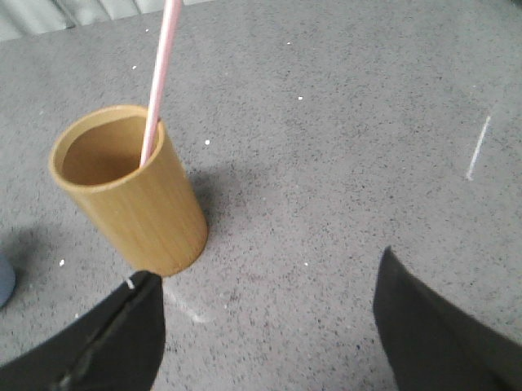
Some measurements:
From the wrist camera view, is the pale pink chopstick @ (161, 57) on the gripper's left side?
Yep

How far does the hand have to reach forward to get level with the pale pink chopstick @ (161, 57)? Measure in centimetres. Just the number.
14.8

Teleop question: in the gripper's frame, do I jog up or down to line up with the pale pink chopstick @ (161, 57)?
up

